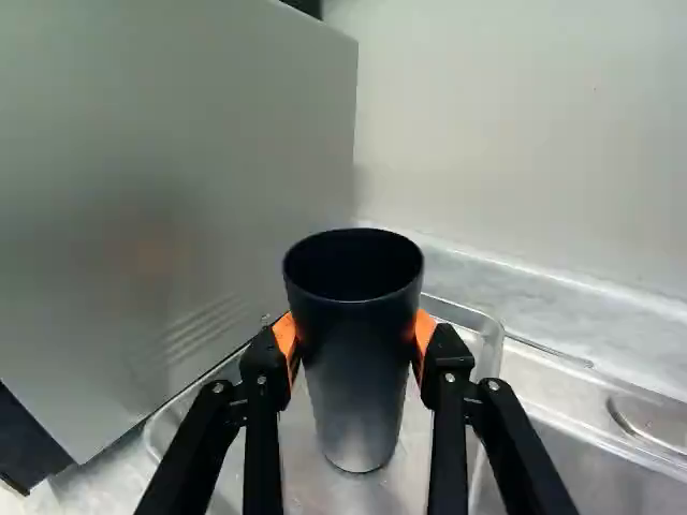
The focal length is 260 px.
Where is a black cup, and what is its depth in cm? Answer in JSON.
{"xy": [361, 405], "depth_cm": 13.3}
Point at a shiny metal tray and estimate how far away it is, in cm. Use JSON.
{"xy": [318, 488], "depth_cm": 19.0}
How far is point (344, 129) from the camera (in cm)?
30.2
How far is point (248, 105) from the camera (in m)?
0.195
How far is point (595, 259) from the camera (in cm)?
30.4
